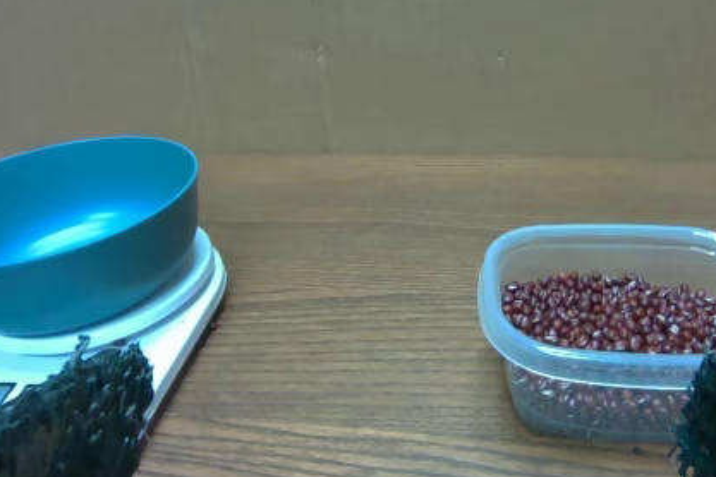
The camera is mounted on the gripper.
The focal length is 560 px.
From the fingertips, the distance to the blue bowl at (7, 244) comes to 40.6 centimetres.
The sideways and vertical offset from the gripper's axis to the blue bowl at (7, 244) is 28.9 centimetres left and 13.0 centimetres down.
